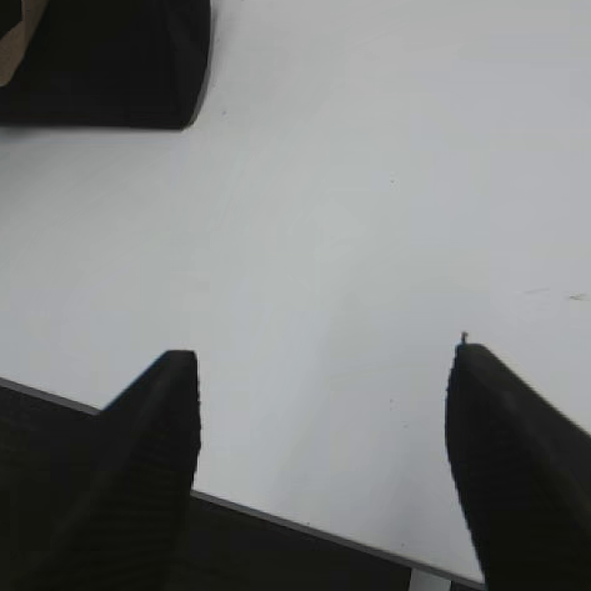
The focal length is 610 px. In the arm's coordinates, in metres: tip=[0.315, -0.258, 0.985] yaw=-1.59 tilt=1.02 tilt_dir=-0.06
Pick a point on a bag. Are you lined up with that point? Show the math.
Bag: pixel (81, 59)
Spot straight below the gripper: (286, 571)
Gap right in the picture ≈ -0.143 m
Gap up in the picture ≈ 0.293 m
Picture right, in the arm's axes = (cos(yaw), sin(yaw)) = (cos(-1.59), sin(-1.59)) = (-0.019, -1.000)
Picture up, in the arm's axes = (-sin(yaw), cos(yaw)) = (1.000, -0.019)
Move = gap right * picture right + gap up * picture up = -0.143 * (-0.019, -1.000) + 0.293 * (1.000, -0.019) = (0.296, 0.137) m
New position = tip + move = (0.315, -0.258) + (0.296, 0.137) = (0.611, -0.121) m
Distance to move = sqrt(0.296^2 + 0.137^2) = 0.326 m
Lined up (within 0.02 m)? 0.326 >= 0.02, so no
